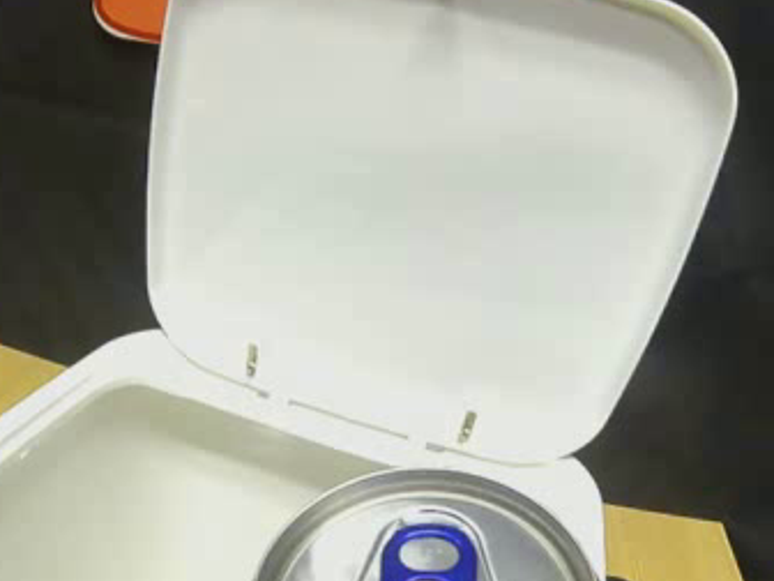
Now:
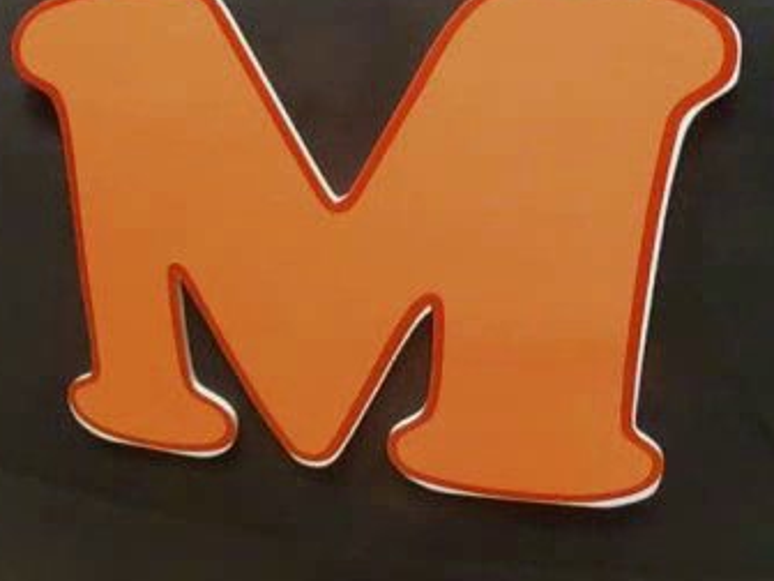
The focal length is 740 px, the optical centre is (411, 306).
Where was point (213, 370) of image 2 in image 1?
out of view
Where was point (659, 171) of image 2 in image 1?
out of view
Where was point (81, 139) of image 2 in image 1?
out of view
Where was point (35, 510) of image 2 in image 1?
[14, 141]
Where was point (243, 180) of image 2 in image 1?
out of view
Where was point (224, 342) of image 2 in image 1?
out of view
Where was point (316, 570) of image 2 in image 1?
hidden
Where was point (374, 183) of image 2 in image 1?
out of view
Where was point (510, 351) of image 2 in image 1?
out of view
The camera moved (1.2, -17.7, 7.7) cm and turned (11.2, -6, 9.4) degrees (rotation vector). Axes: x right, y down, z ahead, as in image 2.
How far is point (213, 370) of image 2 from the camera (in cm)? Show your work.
In image 1: out of view, so can't triangulate
Depth by eye ≈ 40.3 cm
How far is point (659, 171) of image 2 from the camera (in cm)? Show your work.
In image 1: out of view, so can't triangulate
Depth by eye ≈ 31.1 cm
